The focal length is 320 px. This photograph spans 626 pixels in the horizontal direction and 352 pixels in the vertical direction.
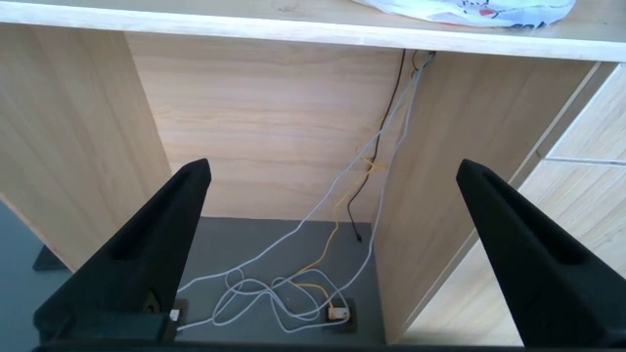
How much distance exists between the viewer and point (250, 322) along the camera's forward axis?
1.092m

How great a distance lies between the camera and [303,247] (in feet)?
4.144

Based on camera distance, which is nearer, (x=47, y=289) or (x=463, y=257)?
(x=463, y=257)

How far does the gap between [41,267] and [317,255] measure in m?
0.936

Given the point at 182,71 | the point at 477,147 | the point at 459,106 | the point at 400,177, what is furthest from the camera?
the point at 400,177

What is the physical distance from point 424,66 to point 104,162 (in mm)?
789

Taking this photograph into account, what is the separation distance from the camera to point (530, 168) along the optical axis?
0.455m

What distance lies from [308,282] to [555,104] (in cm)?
94.6

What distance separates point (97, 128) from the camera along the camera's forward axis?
2.317ft

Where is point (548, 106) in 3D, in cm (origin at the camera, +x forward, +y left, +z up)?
(42.8, -30.0, 9.7)

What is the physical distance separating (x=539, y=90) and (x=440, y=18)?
24.2 cm

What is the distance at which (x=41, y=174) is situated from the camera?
55.3 cm

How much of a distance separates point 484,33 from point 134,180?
871mm

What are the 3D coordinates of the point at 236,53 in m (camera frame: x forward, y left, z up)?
(0.854, 0.202, 0.331)

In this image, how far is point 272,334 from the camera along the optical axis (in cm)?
107.4

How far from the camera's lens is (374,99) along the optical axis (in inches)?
37.02

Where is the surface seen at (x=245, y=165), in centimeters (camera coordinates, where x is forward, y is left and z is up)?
(113.5, 23.4, 5.4)

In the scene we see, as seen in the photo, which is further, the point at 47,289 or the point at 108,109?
the point at 47,289

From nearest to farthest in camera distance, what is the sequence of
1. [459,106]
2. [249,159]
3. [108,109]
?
[459,106], [108,109], [249,159]

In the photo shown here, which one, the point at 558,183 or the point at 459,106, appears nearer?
the point at 558,183

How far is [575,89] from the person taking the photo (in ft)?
1.266

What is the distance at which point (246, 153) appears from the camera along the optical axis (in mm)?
1094

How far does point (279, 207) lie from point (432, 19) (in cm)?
105.7
